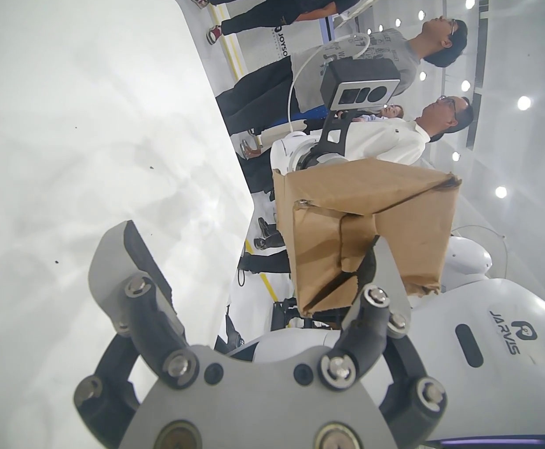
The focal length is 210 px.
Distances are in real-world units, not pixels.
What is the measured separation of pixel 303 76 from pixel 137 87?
1195mm

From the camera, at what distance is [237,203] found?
62.9 cm

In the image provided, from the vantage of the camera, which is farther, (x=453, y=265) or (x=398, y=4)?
(x=398, y=4)

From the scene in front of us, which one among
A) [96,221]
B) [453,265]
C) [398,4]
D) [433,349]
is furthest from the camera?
[398,4]

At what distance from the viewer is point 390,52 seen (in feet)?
3.73

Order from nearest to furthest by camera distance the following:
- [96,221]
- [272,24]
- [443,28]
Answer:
1. [96,221]
2. [443,28]
3. [272,24]

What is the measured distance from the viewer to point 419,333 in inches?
15.23

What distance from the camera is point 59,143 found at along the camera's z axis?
0.638 ft

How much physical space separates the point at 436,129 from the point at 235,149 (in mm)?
1636

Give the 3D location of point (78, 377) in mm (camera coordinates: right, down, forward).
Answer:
(-188, 149, 177)

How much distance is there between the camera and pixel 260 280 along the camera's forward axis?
7.470 feet

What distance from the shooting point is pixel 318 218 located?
4.92 inches

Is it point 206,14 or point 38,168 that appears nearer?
point 38,168

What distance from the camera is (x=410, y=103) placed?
169.71 inches

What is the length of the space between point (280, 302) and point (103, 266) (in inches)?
116.63

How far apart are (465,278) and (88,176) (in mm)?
707

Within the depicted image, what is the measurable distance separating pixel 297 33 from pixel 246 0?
63.3cm

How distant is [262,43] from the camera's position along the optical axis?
2.27m

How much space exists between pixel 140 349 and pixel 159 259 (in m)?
0.28

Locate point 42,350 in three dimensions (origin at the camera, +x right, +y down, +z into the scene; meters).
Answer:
(-0.200, 0.110, 0.154)

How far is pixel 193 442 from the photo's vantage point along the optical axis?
0.05 metres

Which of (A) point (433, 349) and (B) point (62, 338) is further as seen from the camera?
(A) point (433, 349)

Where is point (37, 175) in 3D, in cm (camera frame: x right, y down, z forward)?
(-22.1, -4.7, 17.3)
